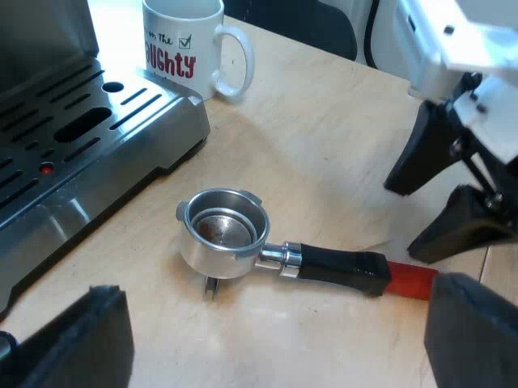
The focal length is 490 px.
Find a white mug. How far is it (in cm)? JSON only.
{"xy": [184, 30], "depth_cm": 47.5}
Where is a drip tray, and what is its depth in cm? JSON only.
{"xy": [89, 133], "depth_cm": 38.9}
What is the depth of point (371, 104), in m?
0.584
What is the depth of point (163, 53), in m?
0.496
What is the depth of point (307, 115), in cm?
55.2
